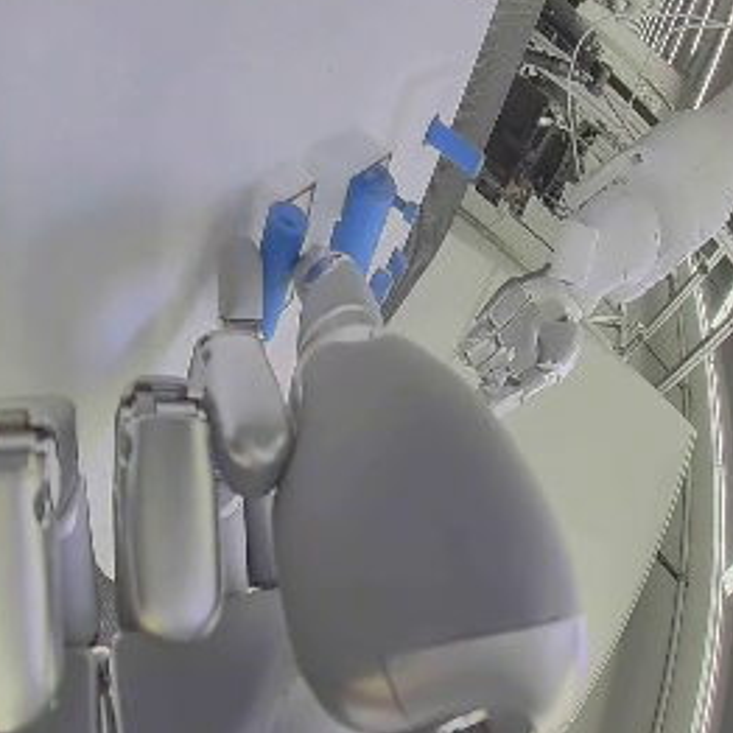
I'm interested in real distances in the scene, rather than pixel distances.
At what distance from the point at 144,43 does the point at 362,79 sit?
10.8cm

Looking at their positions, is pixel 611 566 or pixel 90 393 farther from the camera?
pixel 611 566

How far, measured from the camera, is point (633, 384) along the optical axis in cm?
113.7

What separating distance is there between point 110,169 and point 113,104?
13mm

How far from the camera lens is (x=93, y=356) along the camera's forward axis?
0.093m

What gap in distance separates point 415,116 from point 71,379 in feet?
0.730

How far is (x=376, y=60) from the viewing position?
149mm

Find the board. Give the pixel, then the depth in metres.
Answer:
(71, 169), 0.061 metres

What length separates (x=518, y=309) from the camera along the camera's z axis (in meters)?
0.380

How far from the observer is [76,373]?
8.9cm

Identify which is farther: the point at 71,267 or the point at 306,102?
the point at 306,102

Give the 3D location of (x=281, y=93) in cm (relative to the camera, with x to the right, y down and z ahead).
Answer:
(-2.6, -7.3, 11.0)

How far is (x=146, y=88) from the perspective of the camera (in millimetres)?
68

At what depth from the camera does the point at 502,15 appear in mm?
289

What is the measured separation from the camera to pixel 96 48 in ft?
0.171

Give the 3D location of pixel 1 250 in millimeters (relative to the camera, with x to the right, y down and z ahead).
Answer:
(-75, -20, 53)

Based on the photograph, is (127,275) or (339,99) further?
(339,99)

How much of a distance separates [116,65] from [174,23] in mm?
17
